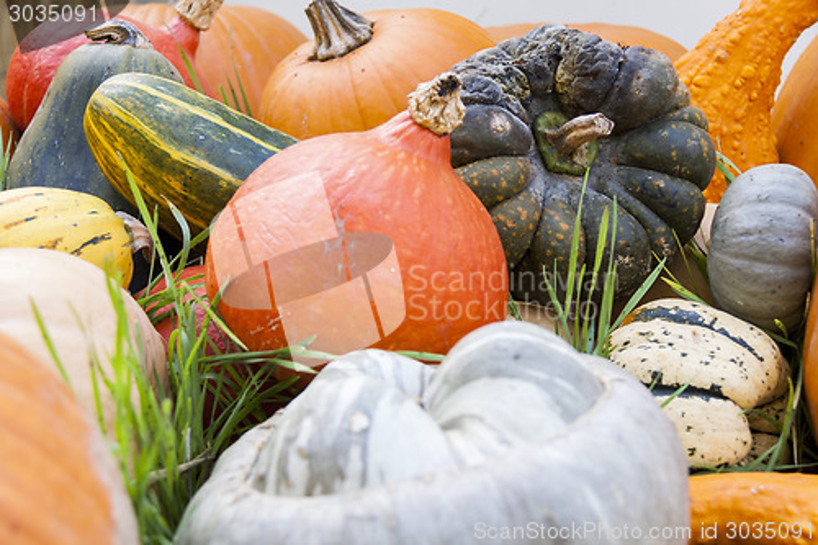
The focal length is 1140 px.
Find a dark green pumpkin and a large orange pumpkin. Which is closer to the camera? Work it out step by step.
Dark green pumpkin: pixel (573, 136), depth ≈ 76.7 cm
Large orange pumpkin: pixel (360, 243), depth ≈ 62.0 cm
Depths: 62.0 < 76.7
Answer: large orange pumpkin
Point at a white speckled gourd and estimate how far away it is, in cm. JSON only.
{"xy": [452, 450], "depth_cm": 48.6}
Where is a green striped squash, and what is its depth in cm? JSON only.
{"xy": [175, 146], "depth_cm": 74.8}
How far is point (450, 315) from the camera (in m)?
0.634
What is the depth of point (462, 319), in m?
0.637
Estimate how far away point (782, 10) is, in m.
0.907
